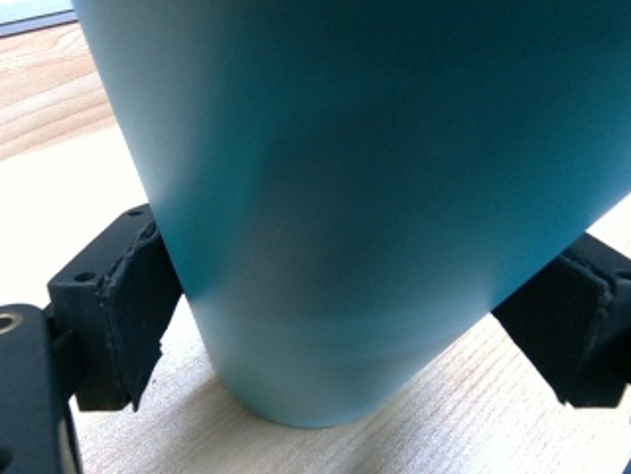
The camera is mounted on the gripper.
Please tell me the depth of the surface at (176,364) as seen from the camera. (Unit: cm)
12.1 cm
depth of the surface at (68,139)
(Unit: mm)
171 mm
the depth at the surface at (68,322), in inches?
2.7 in
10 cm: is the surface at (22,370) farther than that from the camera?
no
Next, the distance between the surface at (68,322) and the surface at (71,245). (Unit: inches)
3.3 in
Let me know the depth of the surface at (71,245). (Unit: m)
0.140 m
